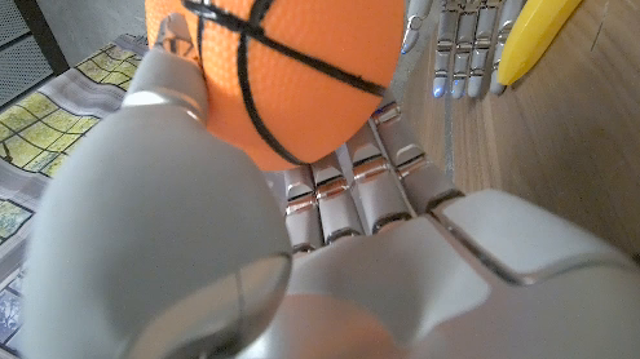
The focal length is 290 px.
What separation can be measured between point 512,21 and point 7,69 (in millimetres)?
1670

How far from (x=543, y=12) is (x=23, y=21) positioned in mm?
1690

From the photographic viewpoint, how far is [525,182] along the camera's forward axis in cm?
24.8

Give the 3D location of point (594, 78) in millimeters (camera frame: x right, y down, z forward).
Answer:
(194, -67, 215)

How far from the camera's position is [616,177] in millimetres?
177

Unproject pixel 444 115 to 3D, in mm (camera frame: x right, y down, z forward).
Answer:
(204, -98, 485)

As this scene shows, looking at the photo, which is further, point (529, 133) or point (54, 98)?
point (54, 98)

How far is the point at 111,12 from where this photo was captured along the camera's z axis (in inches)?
40.28

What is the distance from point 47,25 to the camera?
1155 mm

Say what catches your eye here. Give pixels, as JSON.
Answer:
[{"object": "ball", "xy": [278, 32]}]

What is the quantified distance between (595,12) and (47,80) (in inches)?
70.23

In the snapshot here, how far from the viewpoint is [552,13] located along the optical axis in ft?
0.842

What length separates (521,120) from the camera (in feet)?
0.918

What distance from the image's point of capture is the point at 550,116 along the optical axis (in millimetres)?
245

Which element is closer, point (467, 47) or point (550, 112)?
point (550, 112)

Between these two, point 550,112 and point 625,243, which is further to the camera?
point 550,112

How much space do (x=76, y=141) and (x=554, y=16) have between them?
0.805 meters

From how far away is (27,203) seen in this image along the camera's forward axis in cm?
49.6
